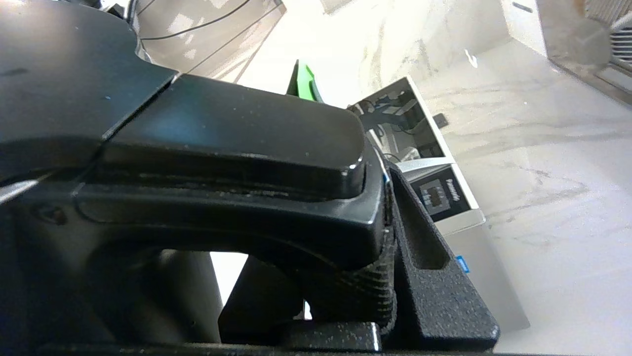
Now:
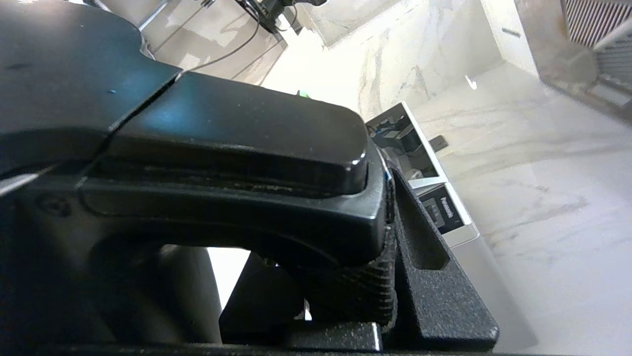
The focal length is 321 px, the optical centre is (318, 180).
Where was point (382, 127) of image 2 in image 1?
[381, 102]
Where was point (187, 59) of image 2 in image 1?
[179, 20]
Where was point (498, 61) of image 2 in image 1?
[506, 37]
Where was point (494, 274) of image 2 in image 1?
[495, 259]
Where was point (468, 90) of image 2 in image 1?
[471, 68]
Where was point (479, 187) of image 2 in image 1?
[478, 168]
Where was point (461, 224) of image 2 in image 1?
[467, 208]
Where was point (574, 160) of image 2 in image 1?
[577, 145]
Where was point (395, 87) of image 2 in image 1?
[397, 60]
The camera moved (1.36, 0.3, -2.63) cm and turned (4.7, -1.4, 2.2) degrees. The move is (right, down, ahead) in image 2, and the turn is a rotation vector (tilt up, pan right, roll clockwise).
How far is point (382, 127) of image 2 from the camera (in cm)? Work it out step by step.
Match in image 1: (381, 102)
Lens distortion: small
With the camera's turn undone = (381, 102) rotated by (-4.7, 1.4, -2.2) degrees = (386, 127)
Shift in x = 386 - 382 = 4 px, too small to triangulate
Depth by eye ≈ 80.4 cm
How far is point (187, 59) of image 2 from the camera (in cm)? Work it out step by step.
Match in image 1: (179, 20)
Lens distortion: small
With the camera's turn undone = (179, 20) rotated by (-4.7, 1.4, -2.2) degrees = (188, 58)
Shift in x = 188 - 187 = 1 px, too small to triangulate
Depth by eye ≈ 148.1 cm
